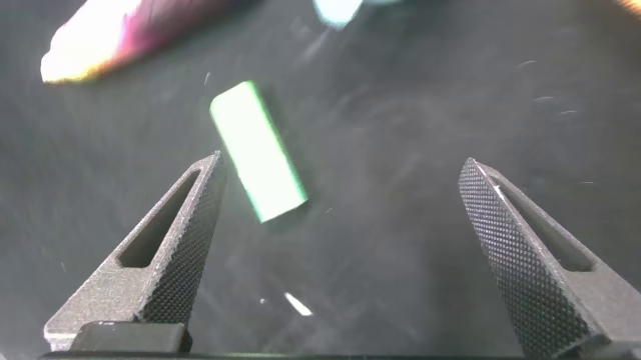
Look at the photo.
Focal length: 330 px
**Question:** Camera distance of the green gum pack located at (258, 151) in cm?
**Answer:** 19

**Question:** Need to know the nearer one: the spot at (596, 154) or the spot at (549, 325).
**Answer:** spot at (549, 325)

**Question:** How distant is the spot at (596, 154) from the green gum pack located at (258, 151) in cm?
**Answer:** 20

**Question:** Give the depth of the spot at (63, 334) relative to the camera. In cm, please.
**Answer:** 6

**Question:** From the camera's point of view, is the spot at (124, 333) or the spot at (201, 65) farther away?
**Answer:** spot at (201, 65)

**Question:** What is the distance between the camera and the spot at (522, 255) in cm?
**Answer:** 9

